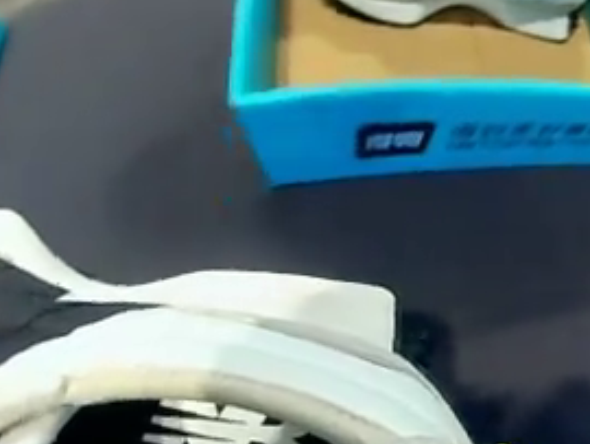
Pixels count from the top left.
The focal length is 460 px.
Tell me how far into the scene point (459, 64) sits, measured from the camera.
The depth is 42.3 centimetres.
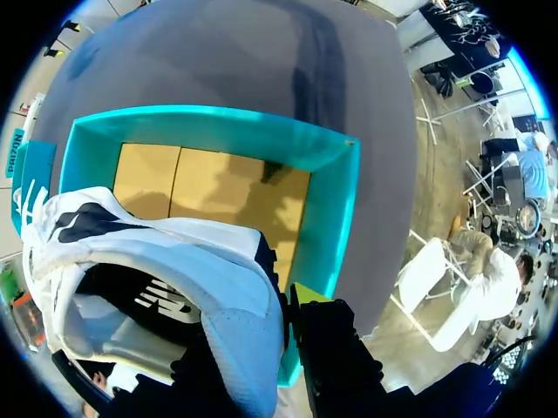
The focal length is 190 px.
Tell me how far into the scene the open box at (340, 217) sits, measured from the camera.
The depth is 15.3 centimetres.
